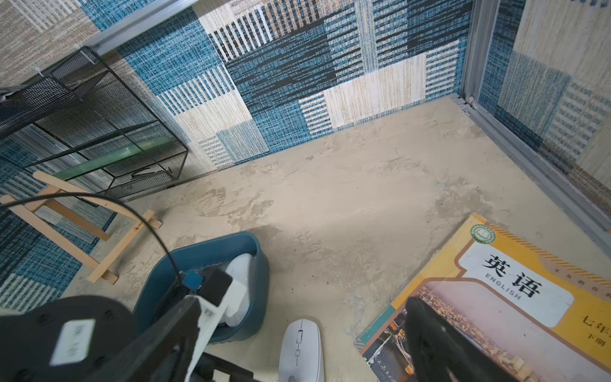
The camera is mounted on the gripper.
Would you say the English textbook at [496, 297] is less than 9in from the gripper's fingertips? Nope
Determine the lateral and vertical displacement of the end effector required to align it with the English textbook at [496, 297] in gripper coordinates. 9.4in right / 5.6in down
